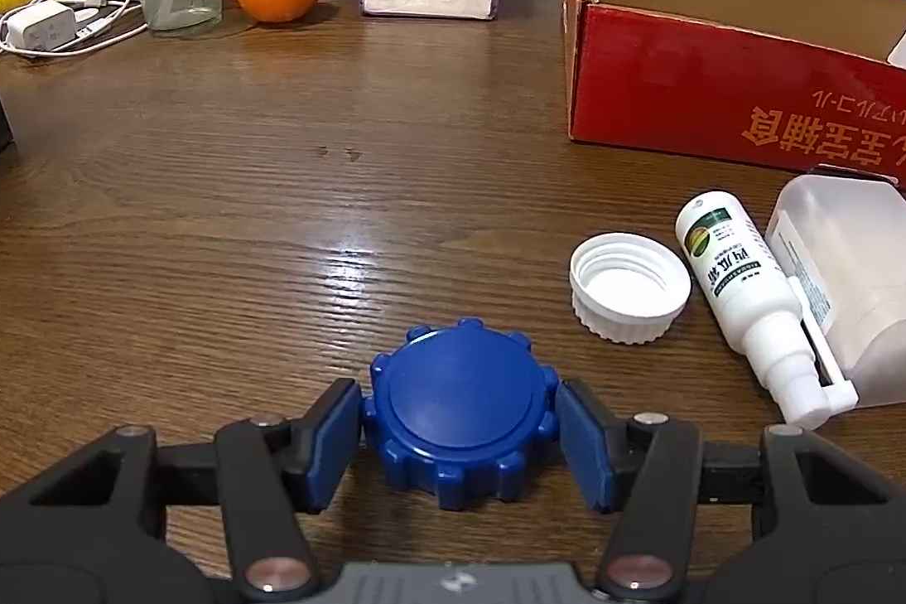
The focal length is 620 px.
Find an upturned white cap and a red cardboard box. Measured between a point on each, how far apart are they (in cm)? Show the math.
Upturned white cap: pixel (628, 286), depth ≈ 20.2 cm
Red cardboard box: pixel (780, 86), depth ≈ 25.8 cm
Offset across the image ≈ 12.9 cm
Depth offset = 25.8 - 20.2 = 5.6 cm
Total distance = sqrt(offset across the image^2 + depth offset^2) = sqrt(12.9^2 + 5.6^2) = 14.1 cm
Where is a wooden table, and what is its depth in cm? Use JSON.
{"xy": [215, 203], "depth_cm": 25.3}
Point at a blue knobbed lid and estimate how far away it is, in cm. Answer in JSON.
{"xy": [460, 405], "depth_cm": 14.7}
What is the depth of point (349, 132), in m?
0.302
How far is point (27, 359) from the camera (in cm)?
17.8
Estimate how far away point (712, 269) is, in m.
0.199
